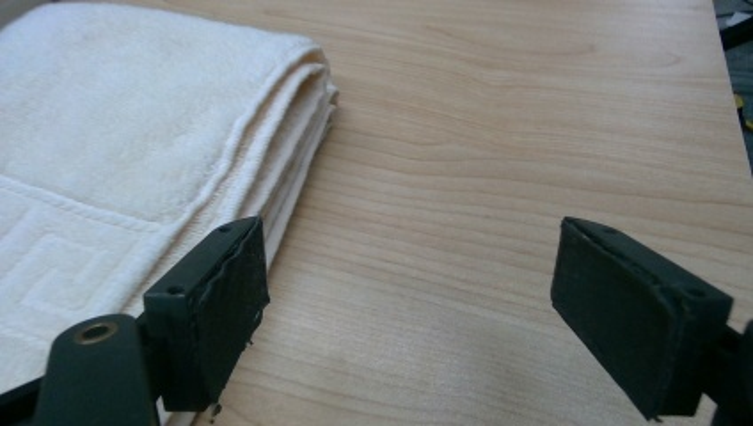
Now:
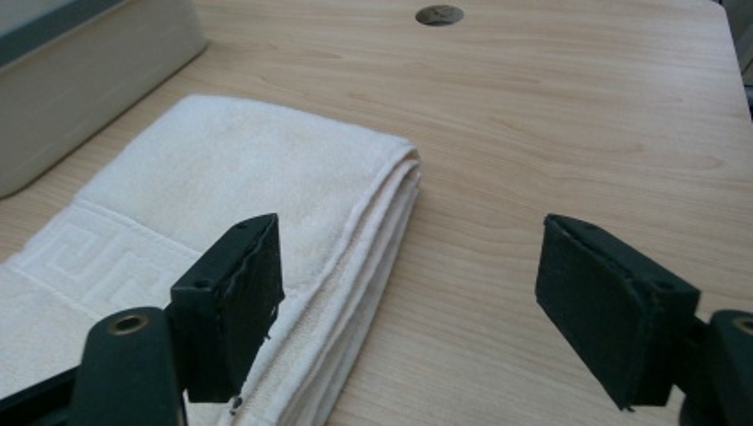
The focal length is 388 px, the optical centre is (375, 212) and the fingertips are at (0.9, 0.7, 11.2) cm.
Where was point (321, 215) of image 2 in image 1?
[199, 133]
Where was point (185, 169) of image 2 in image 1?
[23, 88]
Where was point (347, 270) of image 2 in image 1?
[228, 196]
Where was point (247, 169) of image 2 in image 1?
[108, 85]
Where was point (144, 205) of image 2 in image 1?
out of view
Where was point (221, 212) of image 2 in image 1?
[68, 136]
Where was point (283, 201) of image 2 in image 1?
[150, 119]
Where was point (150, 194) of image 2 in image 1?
out of view
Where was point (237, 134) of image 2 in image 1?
[96, 43]
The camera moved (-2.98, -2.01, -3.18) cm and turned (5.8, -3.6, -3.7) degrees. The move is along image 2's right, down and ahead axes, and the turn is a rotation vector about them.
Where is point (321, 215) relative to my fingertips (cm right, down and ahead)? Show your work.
In image 1: (199, 133)
Lens distortion: small
Corrected for the turn = (199, 133) rotated by (-5.8, 3.6, 3.7) degrees = (234, 165)
Parallax in x = 234 - 321 = -87 px
Pixels from centre = 234 - 375 = -141 px
Depth = (focal length × move right - pixels from centre × move ahead) / parallax = (388 × (-2.98) - (-141) × (-3.18)) / (-87) = (-1156.24 - 448.38) / (-87) = -1604.62 / (-87) = 18.4 cm
Right of the camera = (x - centre x) × depth / focal length = (321 - 375) × 18.4 / 388 = -2.6 cm
Down from the camera = (y - centre y) × depth / focal length = (215 - 212) × 18.4 / 388 = 0.1 cm
From the fingertips = (right, down, depth) - fingertips = (-2.6, 0.1, 18.4) - (0.9, 0.7, 11.2) = (-3.5, -0.6, 7.2) cm
Would the fingertips close on that exact spot? no
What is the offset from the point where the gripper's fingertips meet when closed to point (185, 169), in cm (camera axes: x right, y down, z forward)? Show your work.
In image 1: (23, 88)
Lens distortion: small
Corrected for the turn = (23, 88) rotated by (-5.8, 3.6, 3.7) degrees = (81, 115)
Parallax in x = 81 - 185 = -104 px
Pixels from centre = 81 - 375 = -294 px
Depth = (focal length × move right - pixels from centre × move ahead) / parallax = (388 × (-2.98) - (-294) × (-3.18)) / (-104) = (-1156.24 - 934.92) / (-104) = -2091.16 / (-104) = 20.1 cm
Right of the camera = (x - centre x) × depth / focal length = (185 - 375) × 20.1 / 388 = -9.8 cm
Down from the camera = (y - centre y) × depth / focal length = (169 - 212) × 20.1 / 388 = -2.2 cm
From the fingertips = (right, down, depth) - fingertips = (-9.8, -2.2, 20.1) - (0.9, 0.7, 11.2) = (-10.7, -2.9, 8.9) cm
Would the fingertips close on that exact spot? no
